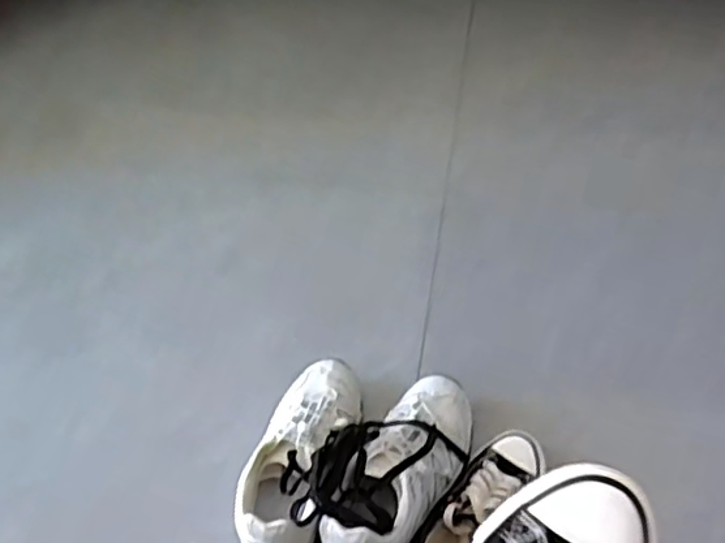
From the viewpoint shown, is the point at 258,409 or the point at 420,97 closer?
the point at 258,409

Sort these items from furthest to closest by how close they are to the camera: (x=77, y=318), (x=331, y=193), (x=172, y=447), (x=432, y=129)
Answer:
(x=432, y=129)
(x=331, y=193)
(x=77, y=318)
(x=172, y=447)

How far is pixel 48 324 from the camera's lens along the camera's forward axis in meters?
1.06

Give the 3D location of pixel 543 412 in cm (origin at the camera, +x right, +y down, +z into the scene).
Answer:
(23.4, 18.7, 97.5)

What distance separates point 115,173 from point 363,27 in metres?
0.71

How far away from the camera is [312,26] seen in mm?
1828

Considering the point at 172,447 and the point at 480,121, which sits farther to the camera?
the point at 480,121

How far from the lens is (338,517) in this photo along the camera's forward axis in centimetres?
77.1

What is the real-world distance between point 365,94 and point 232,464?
865 mm

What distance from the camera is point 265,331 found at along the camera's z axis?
1060 millimetres

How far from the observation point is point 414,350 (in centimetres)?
105.1

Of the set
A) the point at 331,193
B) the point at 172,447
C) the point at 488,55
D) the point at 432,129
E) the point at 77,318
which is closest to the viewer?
the point at 172,447

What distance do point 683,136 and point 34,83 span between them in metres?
1.30

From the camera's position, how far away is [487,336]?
1.07 meters

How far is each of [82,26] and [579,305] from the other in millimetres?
1325

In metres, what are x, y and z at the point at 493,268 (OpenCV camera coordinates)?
(0.197, 0.003, 1.167)

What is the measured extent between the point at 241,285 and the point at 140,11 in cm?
108.9

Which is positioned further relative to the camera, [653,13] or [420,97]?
[653,13]

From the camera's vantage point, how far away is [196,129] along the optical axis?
4.733ft

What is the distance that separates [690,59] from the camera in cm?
159.0

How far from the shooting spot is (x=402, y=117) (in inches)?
57.29

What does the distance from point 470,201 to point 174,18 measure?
1035mm

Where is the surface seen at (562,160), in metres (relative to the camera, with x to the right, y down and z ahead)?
(0.336, -0.176, 1.334)
